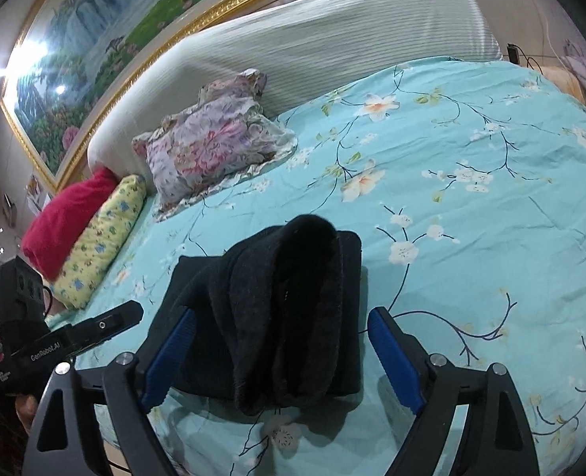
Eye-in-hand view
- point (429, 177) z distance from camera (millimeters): 247
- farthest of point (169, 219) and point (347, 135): point (169, 219)
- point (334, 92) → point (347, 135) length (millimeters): 175
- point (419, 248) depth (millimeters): 191
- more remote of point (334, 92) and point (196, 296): point (334, 92)
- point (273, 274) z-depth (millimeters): 118
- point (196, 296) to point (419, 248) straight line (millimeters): 183
